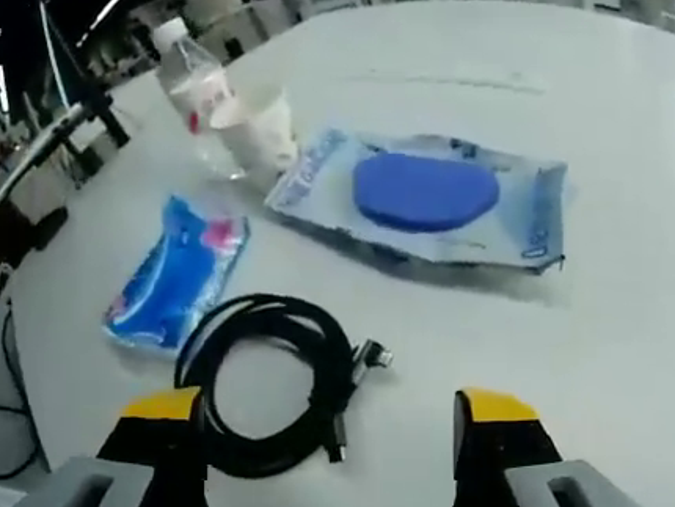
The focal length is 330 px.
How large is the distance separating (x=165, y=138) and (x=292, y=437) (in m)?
0.553

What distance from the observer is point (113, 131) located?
2.117ft

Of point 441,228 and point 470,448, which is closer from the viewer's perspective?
point 470,448

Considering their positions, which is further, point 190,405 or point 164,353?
point 164,353

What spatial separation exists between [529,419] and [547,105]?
320 millimetres

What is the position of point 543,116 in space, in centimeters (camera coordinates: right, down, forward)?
(20.3, -13.1, 26.0)

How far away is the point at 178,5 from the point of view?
3586 millimetres

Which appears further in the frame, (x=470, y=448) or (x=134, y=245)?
(x=134, y=245)

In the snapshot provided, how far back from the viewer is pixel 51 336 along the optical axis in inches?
10.49

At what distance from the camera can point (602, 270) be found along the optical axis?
155mm

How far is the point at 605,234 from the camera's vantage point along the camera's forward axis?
16.8cm

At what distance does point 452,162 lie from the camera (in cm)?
23.3

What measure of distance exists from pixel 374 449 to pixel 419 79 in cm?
39.7

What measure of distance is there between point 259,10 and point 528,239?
154.19 inches

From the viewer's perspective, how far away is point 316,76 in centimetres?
47.3

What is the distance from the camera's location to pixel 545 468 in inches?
2.16

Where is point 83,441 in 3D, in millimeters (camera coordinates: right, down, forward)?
(-197, 152, 173)
